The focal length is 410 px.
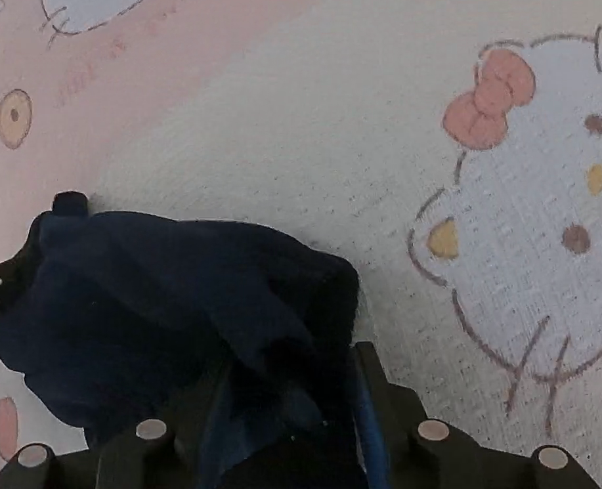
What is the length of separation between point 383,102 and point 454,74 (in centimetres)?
4.1

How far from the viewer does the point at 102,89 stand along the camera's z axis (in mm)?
306

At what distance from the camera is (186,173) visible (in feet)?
0.812

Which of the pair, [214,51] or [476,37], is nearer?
[476,37]

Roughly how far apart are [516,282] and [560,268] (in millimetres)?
20

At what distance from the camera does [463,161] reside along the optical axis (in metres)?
0.172

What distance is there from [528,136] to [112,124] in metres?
0.293

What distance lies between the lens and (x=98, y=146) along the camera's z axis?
0.968ft

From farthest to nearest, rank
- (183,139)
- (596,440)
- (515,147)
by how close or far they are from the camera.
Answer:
(183,139), (515,147), (596,440)

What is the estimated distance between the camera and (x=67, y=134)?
1.028 feet

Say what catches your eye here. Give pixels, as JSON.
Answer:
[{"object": "navy garment", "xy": [182, 310]}]

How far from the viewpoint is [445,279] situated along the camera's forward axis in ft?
0.525

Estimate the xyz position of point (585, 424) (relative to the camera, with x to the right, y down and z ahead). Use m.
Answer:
(0.110, 0.069, 0.117)

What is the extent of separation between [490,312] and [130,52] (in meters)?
0.331

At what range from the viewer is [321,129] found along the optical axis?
0.212 meters

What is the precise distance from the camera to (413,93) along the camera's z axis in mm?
194

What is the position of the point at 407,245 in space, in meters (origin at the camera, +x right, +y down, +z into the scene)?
(0.046, 0.000, 0.172)

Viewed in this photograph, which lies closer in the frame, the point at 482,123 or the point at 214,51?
the point at 482,123
